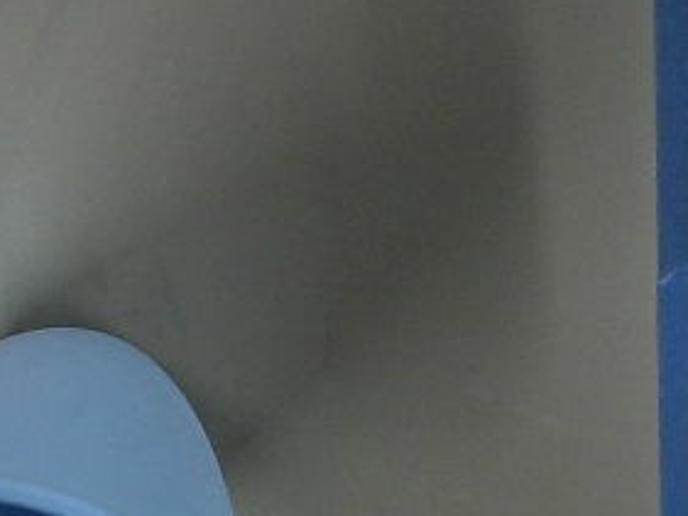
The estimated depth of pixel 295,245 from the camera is 0.236 m.
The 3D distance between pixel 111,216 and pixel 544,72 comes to 0.091 m.
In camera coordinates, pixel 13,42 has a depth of 0.219 m.
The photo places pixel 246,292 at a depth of 0.237 m.
